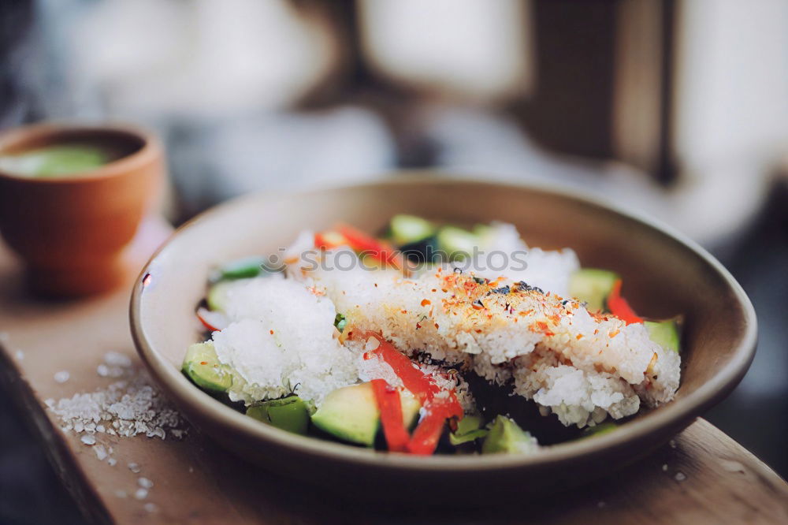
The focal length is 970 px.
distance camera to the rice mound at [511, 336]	33.8 cm
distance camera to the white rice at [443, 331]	34.6 cm
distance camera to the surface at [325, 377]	34.9 cm
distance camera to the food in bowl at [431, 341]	35.0 cm
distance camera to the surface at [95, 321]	44.2 cm
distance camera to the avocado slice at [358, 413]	32.6 cm
